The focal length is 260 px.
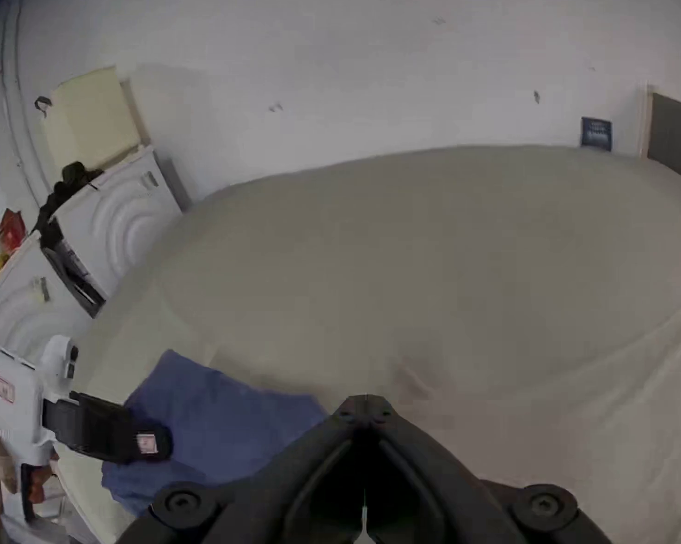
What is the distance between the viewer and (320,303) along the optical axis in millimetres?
359

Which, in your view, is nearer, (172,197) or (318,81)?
(318,81)

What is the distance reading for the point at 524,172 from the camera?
53.1cm

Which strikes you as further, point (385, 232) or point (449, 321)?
point (385, 232)

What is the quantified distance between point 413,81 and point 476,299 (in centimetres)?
82.9

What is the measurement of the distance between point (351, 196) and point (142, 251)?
873 mm

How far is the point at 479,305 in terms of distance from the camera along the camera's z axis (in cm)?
28.2

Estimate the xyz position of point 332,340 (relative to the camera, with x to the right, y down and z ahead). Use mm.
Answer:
(-10, 81, 304)

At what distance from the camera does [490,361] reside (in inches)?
8.88

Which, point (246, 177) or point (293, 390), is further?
point (246, 177)

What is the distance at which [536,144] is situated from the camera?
73.7cm

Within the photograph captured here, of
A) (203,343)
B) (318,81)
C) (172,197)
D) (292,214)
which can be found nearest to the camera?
(203,343)

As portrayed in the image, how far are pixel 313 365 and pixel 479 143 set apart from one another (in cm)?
96.2

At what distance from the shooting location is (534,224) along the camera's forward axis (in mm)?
366

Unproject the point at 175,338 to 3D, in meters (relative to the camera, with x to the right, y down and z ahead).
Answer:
(-0.286, 0.109, 0.389)

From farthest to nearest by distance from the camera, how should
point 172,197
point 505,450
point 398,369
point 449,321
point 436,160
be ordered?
point 172,197
point 436,160
point 449,321
point 398,369
point 505,450

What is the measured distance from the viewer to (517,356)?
0.219 meters

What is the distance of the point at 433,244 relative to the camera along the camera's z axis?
1.286 ft

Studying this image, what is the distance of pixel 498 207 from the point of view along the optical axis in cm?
43.0

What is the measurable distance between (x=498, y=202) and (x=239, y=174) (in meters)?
1.040

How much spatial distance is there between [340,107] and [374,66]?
19.7 centimetres

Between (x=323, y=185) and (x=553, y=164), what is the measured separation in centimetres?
68.3

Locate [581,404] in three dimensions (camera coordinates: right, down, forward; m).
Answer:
(0.224, 0.125, 0.153)
